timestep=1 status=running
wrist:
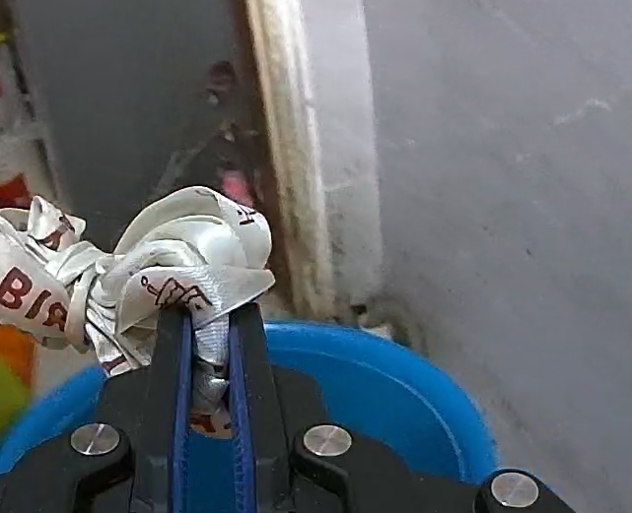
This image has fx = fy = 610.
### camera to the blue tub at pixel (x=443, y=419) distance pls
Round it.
~33 centimetres

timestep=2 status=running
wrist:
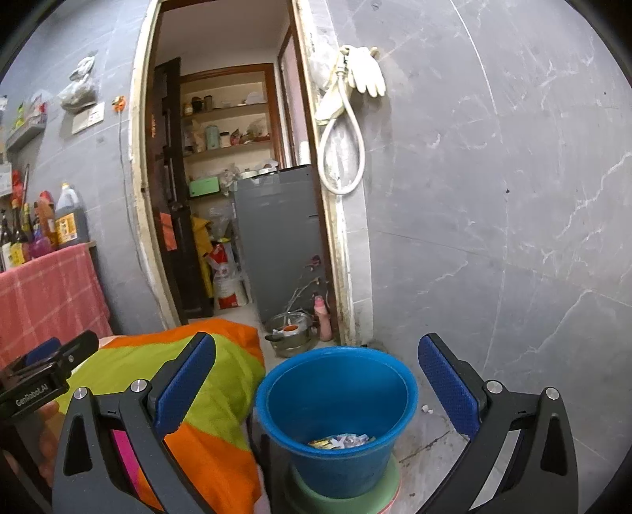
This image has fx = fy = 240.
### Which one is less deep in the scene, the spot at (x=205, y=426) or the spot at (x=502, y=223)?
The spot at (x=205, y=426)

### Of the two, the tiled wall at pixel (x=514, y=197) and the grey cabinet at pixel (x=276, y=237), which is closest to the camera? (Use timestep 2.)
The tiled wall

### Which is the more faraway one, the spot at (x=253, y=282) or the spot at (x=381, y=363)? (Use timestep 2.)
The spot at (x=253, y=282)

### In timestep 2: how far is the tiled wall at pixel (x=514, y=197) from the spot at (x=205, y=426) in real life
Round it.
~60 centimetres

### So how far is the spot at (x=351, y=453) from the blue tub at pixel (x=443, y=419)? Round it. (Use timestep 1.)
~27 centimetres

